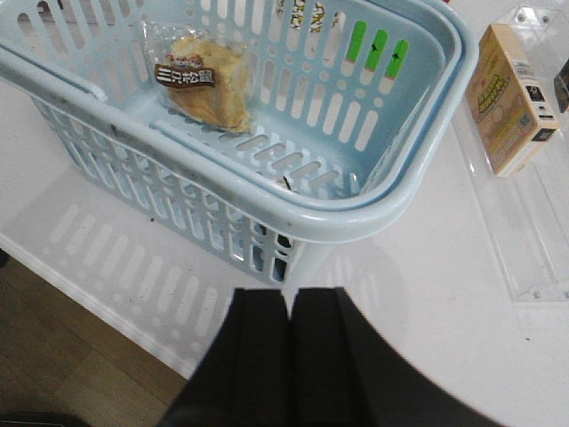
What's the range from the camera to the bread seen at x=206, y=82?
around 42.1 cm

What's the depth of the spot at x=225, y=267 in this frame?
around 39.5 cm

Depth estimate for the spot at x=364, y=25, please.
around 36.3 cm

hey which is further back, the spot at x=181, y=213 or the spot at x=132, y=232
the spot at x=132, y=232

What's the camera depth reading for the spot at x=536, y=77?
around 46.6 cm

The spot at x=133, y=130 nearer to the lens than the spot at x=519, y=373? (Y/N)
Y

